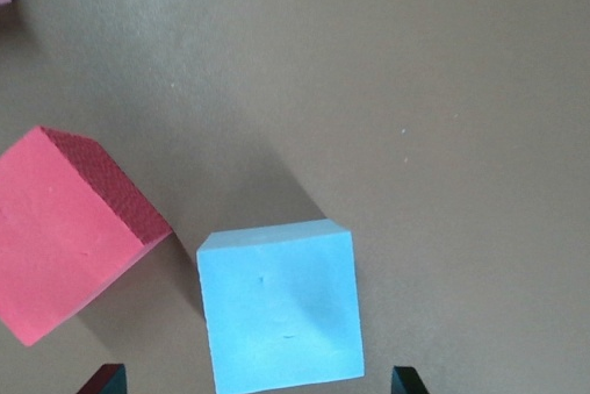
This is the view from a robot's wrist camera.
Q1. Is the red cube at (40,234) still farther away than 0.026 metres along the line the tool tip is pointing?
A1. no

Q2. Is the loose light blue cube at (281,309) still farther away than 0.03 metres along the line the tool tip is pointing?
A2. no

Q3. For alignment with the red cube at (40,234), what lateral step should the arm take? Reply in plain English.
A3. The left-right offset of the red cube at (40,234) with respect to the end effector is 0.083 metres left.

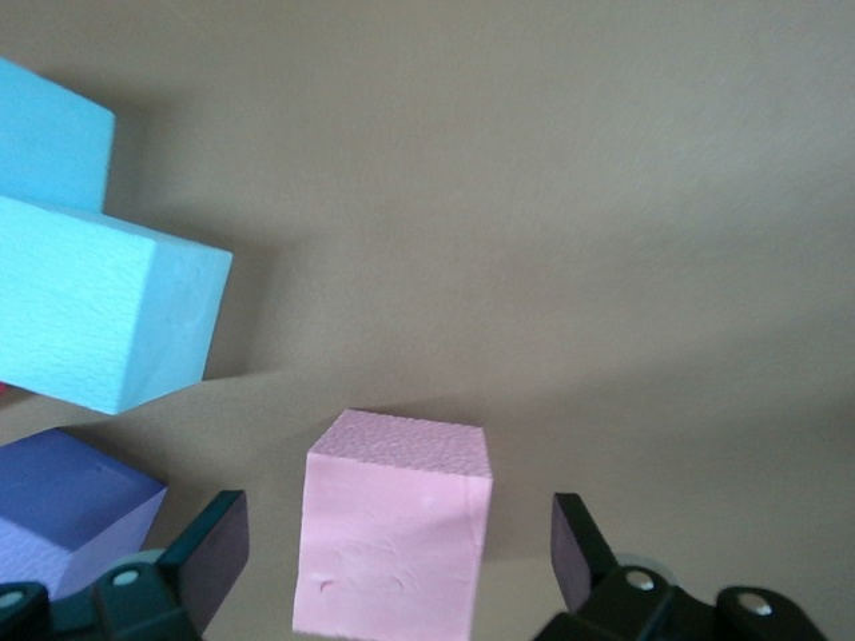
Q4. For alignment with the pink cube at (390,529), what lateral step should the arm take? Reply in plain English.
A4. The left-right offset of the pink cube at (390,529) with respect to the end effector is 0.003 metres left.

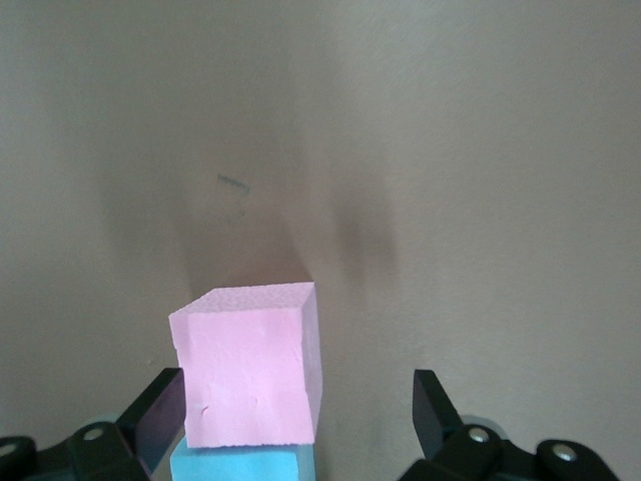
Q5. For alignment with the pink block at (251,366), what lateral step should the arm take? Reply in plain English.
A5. The left-right offset of the pink block at (251,366) with respect to the end effector is 0.021 metres left.

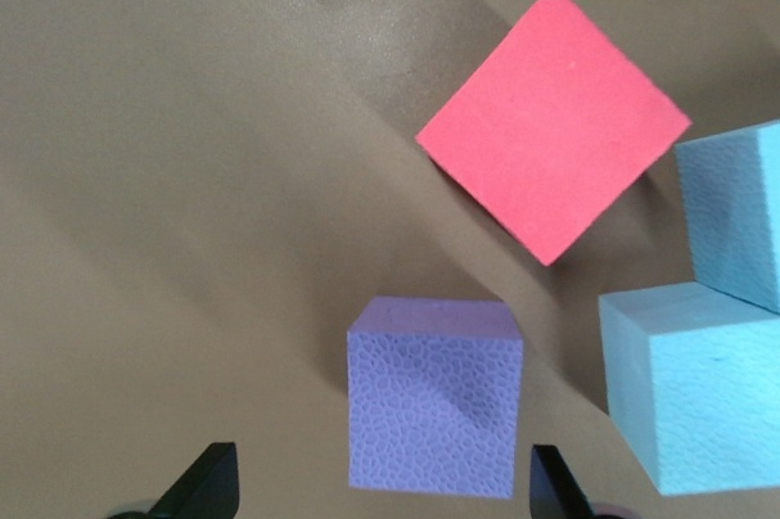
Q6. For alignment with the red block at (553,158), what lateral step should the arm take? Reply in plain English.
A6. The left-right offset of the red block at (553,158) with respect to the end effector is 0.054 metres right.

